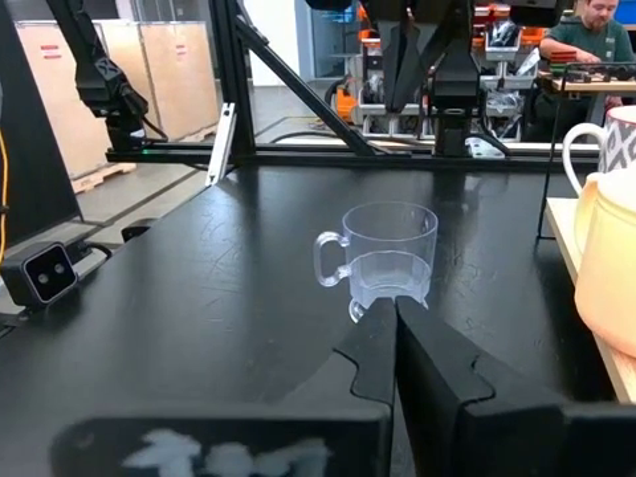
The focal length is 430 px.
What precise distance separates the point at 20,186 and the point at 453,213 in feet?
7.41

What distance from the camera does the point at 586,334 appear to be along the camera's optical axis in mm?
292

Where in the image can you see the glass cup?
[388,259]

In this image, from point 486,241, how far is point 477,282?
3.02 inches

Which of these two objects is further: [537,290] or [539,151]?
[539,151]

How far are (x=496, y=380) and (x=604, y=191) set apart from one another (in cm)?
18.8

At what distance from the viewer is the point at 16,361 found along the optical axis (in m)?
0.32

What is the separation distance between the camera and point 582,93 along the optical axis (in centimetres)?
142.9

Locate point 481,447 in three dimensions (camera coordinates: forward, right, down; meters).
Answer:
(0.052, 0.020, 0.026)

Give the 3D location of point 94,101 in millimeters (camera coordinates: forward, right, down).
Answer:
(702, -341, -211)

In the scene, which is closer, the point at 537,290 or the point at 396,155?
the point at 537,290

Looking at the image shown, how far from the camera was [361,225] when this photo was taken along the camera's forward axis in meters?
0.32

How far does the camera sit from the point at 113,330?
13.62 inches

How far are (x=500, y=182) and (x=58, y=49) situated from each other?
104.18 inches

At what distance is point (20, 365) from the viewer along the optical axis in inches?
12.48

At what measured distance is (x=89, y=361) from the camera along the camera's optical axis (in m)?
0.32

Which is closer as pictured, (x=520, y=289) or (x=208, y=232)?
(x=520, y=289)

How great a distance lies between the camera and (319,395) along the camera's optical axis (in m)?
0.06
